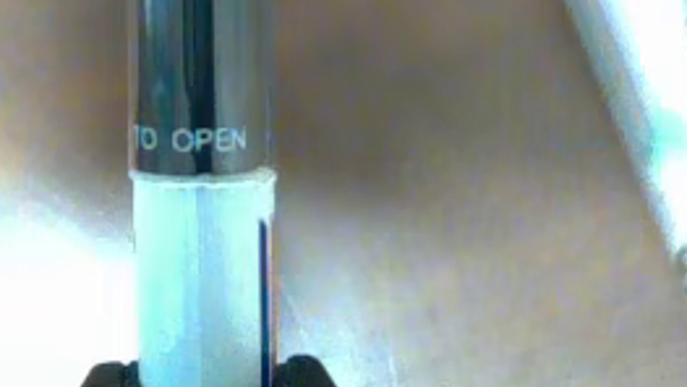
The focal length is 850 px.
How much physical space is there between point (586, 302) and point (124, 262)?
0.282 feet

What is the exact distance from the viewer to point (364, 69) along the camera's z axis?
0.157 meters

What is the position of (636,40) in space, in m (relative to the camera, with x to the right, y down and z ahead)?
(0.049, -0.026, 0.152)

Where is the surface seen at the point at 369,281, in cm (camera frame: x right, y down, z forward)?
(0.4, 1.6, 16.2)

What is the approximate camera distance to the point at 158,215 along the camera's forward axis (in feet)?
0.268

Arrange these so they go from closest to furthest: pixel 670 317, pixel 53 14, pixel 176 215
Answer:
pixel 176 215 → pixel 53 14 → pixel 670 317

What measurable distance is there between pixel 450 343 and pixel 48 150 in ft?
0.271

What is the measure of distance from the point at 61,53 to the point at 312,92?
0.047 meters

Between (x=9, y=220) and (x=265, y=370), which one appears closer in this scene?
(x=265, y=370)

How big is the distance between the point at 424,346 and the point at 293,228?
3.3cm

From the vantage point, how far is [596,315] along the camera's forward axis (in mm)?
168

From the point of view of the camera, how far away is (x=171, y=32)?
0.080 m

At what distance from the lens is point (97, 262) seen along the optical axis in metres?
0.154

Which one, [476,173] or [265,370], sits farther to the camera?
[476,173]

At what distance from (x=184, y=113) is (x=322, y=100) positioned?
0.078 m

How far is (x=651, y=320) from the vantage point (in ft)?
0.557

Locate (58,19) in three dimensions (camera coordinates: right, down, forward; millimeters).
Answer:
(-52, -32, 148)

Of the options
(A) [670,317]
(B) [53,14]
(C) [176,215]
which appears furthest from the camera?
(A) [670,317]

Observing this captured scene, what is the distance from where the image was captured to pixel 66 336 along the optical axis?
15.5 cm

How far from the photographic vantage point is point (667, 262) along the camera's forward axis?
0.554 ft

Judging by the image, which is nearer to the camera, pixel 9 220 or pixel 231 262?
pixel 231 262

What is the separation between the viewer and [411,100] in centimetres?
15.9
